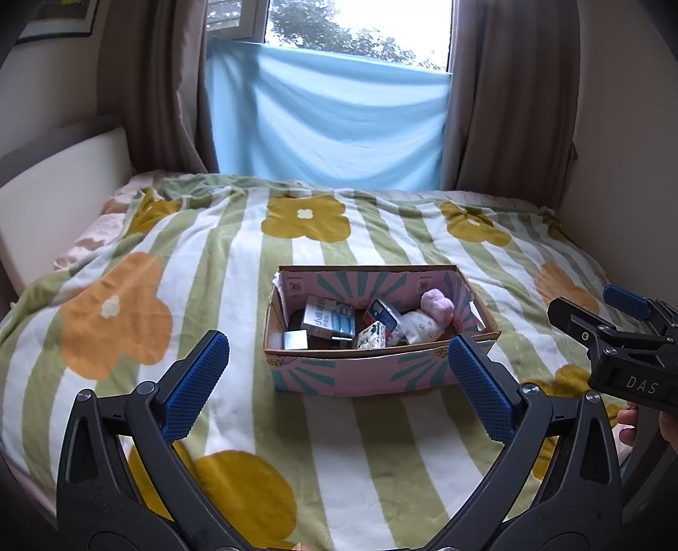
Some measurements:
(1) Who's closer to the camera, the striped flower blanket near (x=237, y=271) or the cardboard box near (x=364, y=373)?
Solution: The cardboard box
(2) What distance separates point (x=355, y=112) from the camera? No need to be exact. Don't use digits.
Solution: One hundred centimetres
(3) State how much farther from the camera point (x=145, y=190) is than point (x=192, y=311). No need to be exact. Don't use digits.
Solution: Twenty-three centimetres
